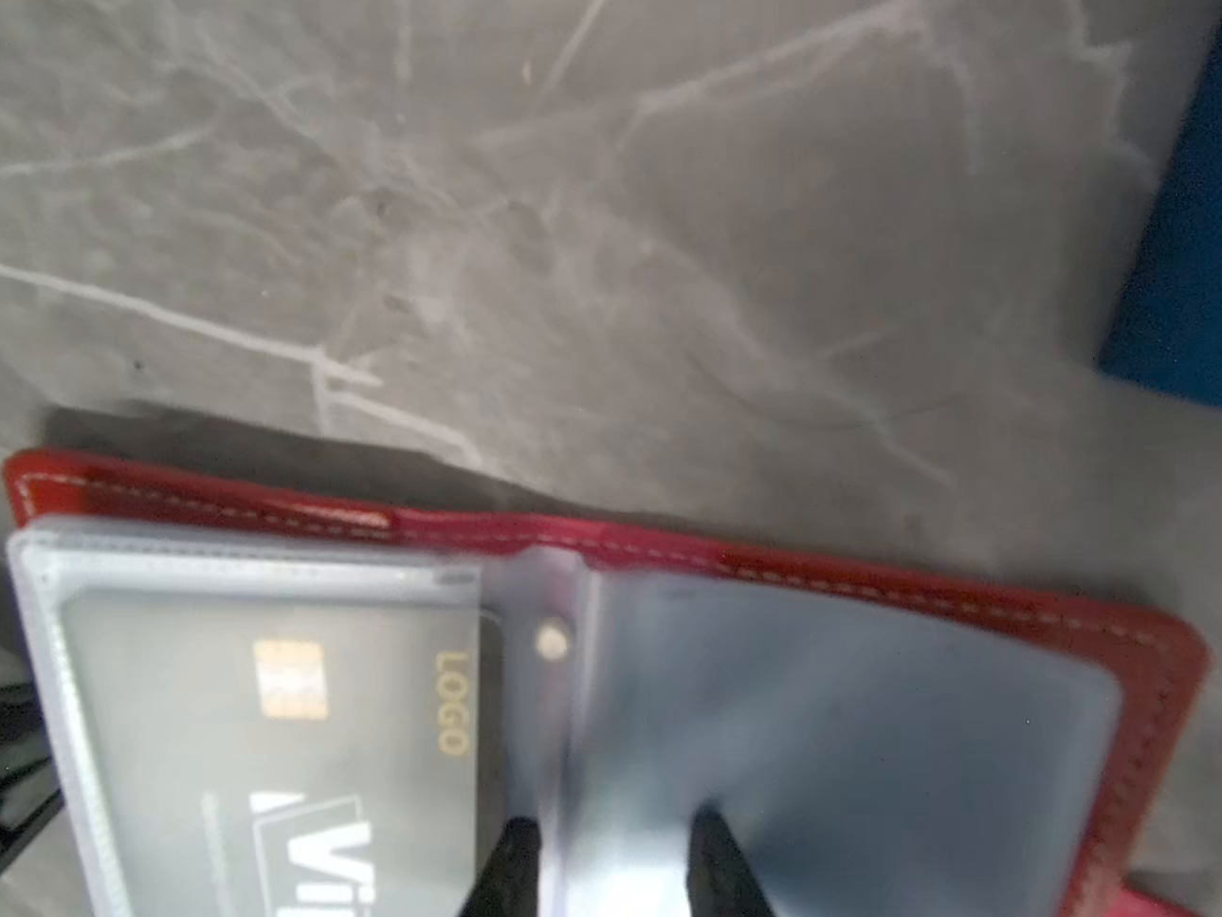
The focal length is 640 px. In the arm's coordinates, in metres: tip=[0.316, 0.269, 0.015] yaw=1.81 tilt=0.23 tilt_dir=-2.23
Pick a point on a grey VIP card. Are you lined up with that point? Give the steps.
Grey VIP card: pixel (285, 730)
Spot straight below the gripper: (592, 856)
Gap right in the picture ≈ -0.041 m
Gap up in the picture ≈ 0.020 m
Picture right, in the arm's axes = (cos(yaw), sin(yaw)) = (cos(1.81), sin(1.81)) = (-0.237, 0.972)
Picture up, in the arm's axes = (-sin(yaw), cos(yaw)) = (-0.972, -0.237)
Move = gap right · picture right + gap up · picture up = -0.041 · (-0.237, 0.972) + 0.020 · (-0.972, -0.237) = (-0.010, -0.045) m
Goal = tip + move = (0.316, 0.269) + (-0.010, -0.045) = (0.306, 0.224) m
Distance to move = √((-0.010)² + (-0.045)²) = 0.046 m
Lined up (within 0.02 m)? 0.046 ≥ 0.02, so no
